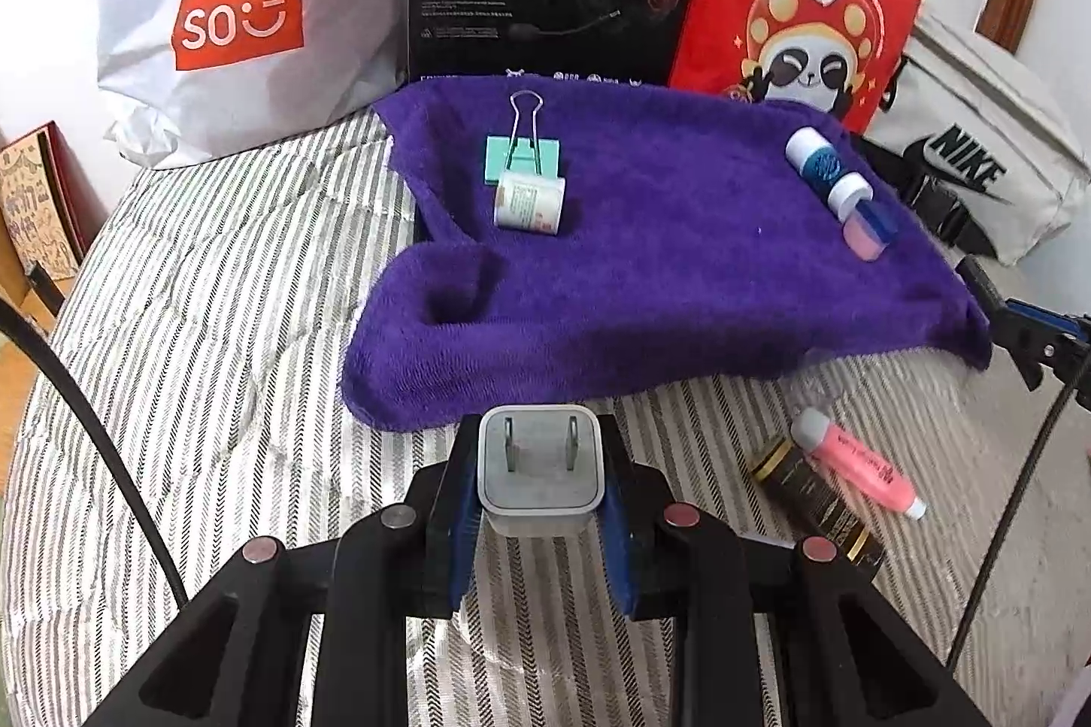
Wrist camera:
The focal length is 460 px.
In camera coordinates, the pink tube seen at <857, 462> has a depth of 6.3 inches.
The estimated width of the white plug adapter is 1.1 inches.
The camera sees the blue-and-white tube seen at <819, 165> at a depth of 11.1 inches.
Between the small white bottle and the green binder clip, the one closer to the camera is the small white bottle.
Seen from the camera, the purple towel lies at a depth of 8.9 inches.
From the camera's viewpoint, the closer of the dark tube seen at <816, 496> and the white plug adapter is the white plug adapter.
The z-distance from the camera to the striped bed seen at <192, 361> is 6.6 inches.
